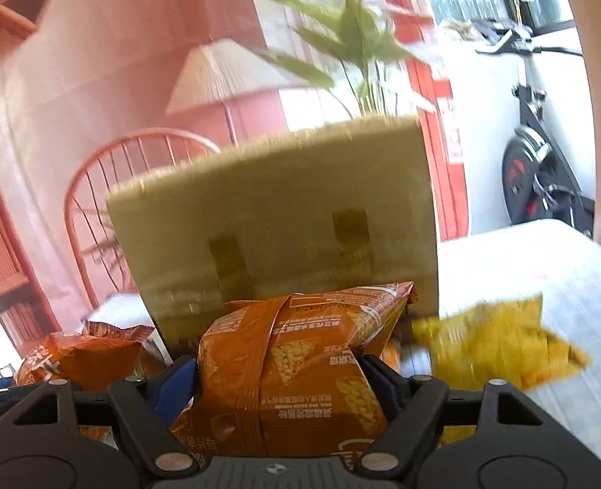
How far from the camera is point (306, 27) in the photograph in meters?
0.602

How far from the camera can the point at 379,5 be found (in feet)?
1.970

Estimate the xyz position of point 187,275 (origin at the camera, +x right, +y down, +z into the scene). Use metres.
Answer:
(-0.106, 0.028, 0.317)

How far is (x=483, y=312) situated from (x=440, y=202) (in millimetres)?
554

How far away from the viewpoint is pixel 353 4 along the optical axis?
59.3 centimetres

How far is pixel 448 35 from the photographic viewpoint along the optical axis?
136.2 centimetres

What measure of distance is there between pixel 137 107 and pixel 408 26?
0.583 m

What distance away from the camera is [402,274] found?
0.300m

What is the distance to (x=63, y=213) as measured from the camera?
620mm

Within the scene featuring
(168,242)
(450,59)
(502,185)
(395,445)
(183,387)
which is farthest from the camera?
(502,185)

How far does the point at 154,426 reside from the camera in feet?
0.203

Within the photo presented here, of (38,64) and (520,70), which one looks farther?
(520,70)

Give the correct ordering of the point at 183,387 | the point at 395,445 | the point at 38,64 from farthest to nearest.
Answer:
the point at 38,64 > the point at 183,387 > the point at 395,445

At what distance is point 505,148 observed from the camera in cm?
136.2

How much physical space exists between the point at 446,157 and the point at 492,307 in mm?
574

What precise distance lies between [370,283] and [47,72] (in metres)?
0.743

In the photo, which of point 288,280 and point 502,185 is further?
point 502,185

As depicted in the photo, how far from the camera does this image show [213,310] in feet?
1.073

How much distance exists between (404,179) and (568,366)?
0.629 feet

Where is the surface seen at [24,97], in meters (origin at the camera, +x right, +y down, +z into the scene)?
(-0.579, -0.337, 0.526)

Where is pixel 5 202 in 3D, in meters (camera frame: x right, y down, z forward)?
(-0.657, -0.113, 0.575)

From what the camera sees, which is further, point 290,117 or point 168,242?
point 290,117

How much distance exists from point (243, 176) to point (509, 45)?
1.020 m
